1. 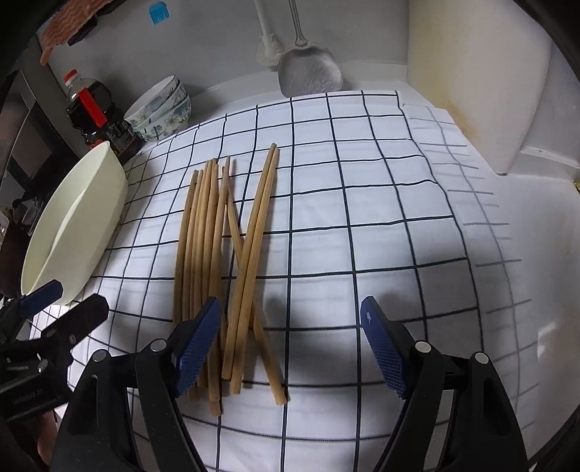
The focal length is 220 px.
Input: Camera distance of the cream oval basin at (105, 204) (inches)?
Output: 7.8 inches
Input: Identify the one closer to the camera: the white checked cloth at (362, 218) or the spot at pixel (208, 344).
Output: The spot at pixel (208, 344)
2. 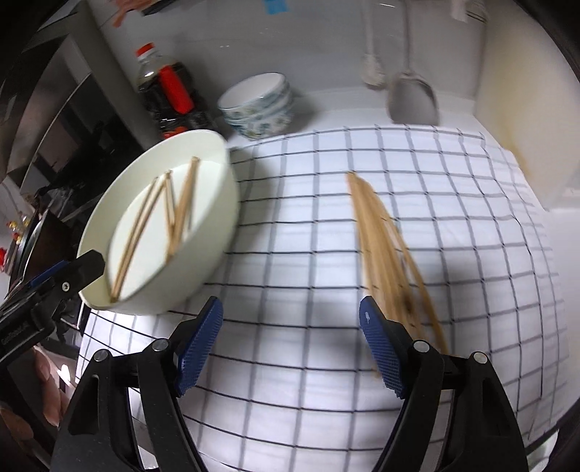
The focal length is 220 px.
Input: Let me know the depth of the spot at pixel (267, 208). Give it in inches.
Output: 10.7 inches
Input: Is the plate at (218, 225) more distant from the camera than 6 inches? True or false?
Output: True
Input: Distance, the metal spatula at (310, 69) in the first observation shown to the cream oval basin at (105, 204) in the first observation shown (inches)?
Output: 12.5 inches
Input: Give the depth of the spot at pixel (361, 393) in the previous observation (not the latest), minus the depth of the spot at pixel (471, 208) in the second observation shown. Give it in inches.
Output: -3.7 inches
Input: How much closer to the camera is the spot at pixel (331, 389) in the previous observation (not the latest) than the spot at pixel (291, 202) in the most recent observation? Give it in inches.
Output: 5.9 inches
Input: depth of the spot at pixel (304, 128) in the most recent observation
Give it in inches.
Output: 13.8 inches
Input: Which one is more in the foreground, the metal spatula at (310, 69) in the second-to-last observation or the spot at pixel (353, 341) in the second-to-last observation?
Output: The spot at pixel (353, 341) in the second-to-last observation
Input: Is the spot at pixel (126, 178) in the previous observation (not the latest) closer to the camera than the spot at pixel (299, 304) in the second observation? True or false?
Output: False
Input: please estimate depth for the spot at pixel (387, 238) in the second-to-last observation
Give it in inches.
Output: 6.2 inches
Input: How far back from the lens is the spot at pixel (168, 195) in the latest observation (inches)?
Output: 11.7 inches
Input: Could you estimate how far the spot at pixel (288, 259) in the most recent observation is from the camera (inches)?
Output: 9.1 inches
